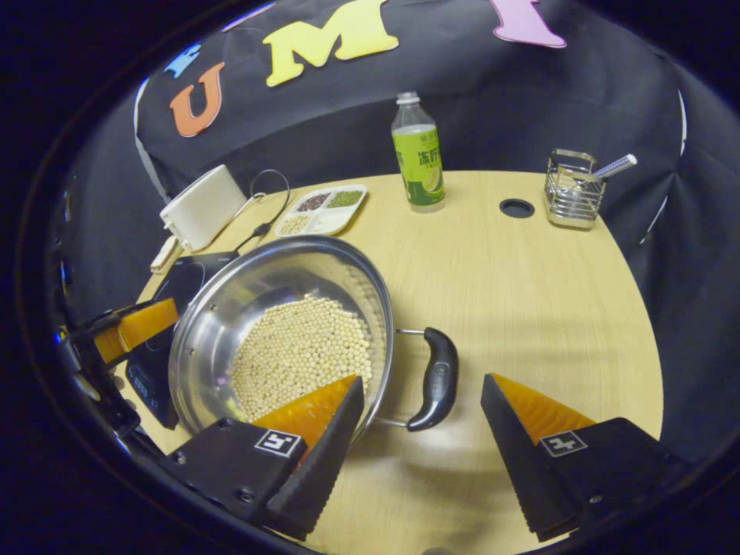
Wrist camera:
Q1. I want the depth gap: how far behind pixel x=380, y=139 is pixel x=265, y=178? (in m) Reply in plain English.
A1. About 0.159 m further away.

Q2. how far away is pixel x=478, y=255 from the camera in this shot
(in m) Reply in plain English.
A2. The camera is 0.283 m from pixel x=478, y=255.

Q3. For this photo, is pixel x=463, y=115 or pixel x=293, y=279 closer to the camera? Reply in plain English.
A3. Pretty sure it's pixel x=293, y=279.

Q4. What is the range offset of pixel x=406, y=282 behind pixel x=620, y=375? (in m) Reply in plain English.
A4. Something like 0.163 m.

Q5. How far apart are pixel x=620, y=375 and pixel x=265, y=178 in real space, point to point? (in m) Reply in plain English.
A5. Just about 0.916 m.

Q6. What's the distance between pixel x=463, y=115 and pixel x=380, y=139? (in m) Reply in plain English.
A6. 0.208 m

